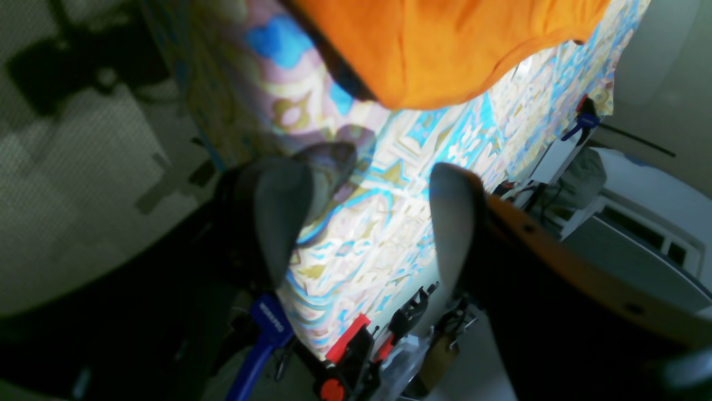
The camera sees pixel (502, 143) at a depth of 34.3cm.
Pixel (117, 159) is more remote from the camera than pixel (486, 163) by 43.8cm.
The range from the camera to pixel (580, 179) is 222.8cm.
